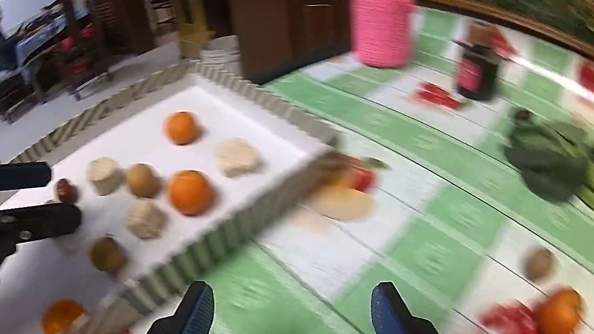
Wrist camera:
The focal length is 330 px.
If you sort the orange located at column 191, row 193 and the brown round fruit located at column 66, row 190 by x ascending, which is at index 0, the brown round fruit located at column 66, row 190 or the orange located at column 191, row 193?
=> the brown round fruit
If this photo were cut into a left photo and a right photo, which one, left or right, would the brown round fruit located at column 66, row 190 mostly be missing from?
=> right
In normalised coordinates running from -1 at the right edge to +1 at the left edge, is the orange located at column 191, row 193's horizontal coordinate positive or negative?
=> positive
